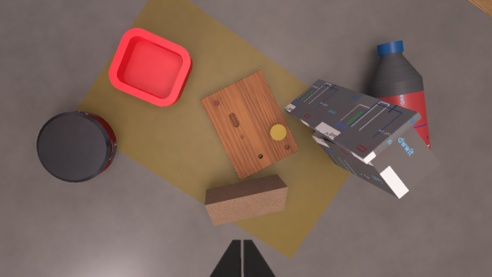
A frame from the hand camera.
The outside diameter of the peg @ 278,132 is 21 millimetres.
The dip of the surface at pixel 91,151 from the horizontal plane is 0°.
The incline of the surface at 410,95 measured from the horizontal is 2°.
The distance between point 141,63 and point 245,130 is 155 millimetres.
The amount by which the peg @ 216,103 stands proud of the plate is 13 millimetres.
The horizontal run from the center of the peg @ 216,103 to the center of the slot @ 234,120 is 31 millimetres.
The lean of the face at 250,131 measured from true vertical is 90°.
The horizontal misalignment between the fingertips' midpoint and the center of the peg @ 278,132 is 73 millimetres.
